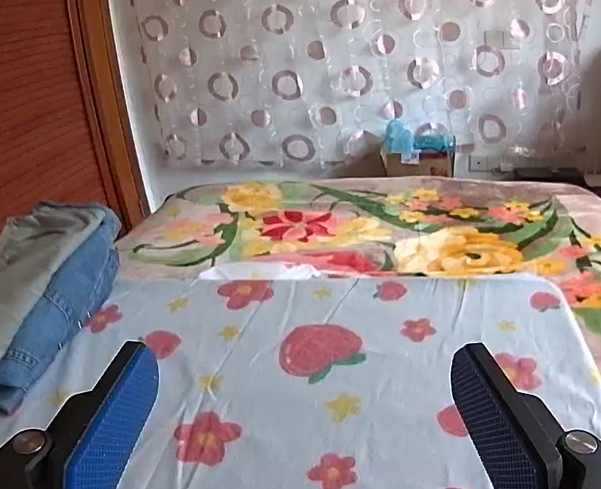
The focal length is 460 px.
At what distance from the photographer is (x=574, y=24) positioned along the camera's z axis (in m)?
1.497

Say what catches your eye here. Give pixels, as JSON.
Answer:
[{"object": "floral blanket", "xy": [382, 228]}]

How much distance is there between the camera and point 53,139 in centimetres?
125.7

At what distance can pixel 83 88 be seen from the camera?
140.0 cm

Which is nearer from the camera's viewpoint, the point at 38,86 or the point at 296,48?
the point at 38,86

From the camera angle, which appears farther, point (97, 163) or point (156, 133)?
point (156, 133)

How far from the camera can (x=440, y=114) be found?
5.783 feet

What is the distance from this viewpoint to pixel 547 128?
1686mm

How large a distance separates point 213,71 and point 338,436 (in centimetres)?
171.9

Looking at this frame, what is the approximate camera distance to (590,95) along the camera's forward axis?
159.5cm

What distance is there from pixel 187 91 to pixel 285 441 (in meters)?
1.753

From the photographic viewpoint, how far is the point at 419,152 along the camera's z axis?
179.7cm

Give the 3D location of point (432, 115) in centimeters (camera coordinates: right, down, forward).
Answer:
(51.1, -49.6, 177.1)

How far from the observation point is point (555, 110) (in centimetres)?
164.8

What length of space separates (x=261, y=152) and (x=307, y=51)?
0.460 meters

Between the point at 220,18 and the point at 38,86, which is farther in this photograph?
the point at 220,18

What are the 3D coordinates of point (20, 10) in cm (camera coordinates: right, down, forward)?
(-76.8, -65.0, 105.5)

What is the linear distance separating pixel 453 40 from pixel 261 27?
2.409ft
